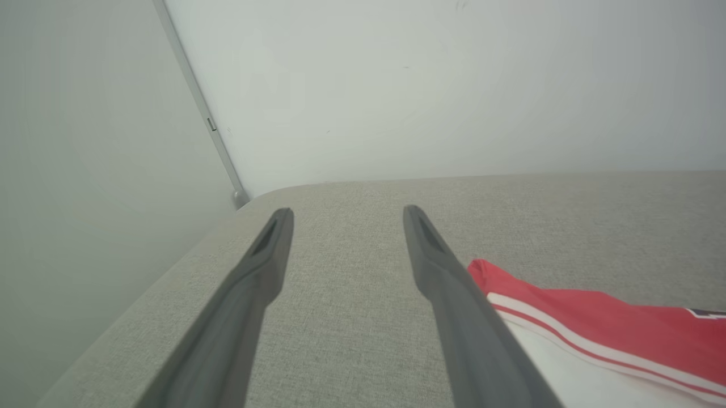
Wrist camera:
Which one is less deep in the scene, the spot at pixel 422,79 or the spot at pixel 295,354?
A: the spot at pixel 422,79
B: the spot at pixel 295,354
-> B
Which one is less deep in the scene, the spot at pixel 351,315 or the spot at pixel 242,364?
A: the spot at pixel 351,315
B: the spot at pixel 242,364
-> B
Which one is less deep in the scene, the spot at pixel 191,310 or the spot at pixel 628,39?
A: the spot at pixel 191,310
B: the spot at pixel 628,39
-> A
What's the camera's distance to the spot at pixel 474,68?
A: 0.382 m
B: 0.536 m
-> B
